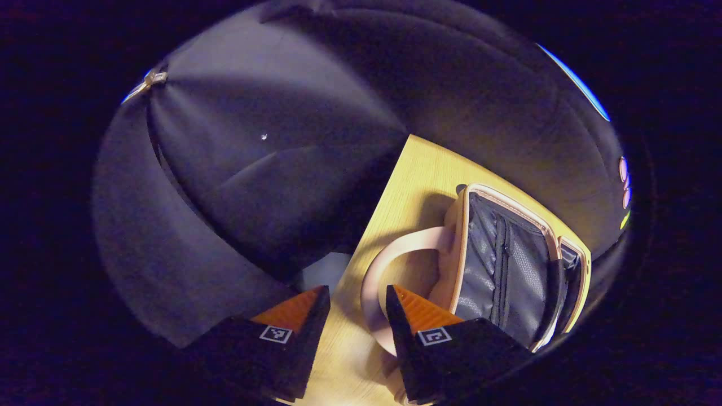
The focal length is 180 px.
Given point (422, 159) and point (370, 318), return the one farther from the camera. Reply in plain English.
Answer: Point (422, 159) is further.
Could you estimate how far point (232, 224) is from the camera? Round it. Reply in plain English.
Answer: Approximately 0.30 m.
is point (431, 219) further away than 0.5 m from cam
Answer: No.
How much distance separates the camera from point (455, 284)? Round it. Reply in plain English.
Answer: Approximately 0.12 m.
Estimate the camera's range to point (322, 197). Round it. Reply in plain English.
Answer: About 0.42 m.
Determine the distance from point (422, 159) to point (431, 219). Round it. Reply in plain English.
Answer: Estimated: 0.14 m.
